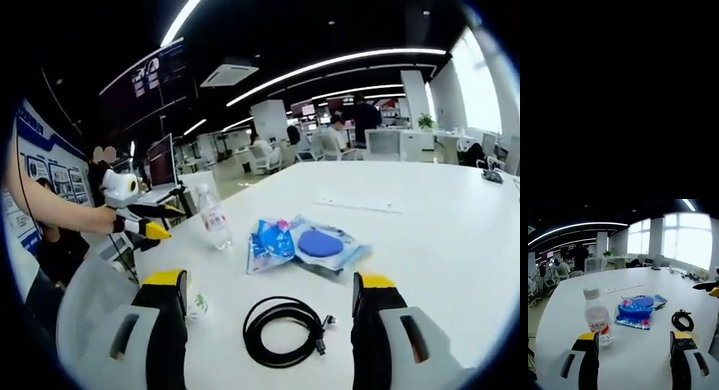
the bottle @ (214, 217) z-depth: 39.9 centimetres
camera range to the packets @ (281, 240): 36.9 centimetres
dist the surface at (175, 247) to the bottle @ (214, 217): 23.5 centimetres
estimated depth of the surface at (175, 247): 49.8 centimetres
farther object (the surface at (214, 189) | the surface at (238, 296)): the surface at (214, 189)
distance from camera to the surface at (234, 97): 459.8 centimetres
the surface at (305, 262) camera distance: 30.2 centimetres
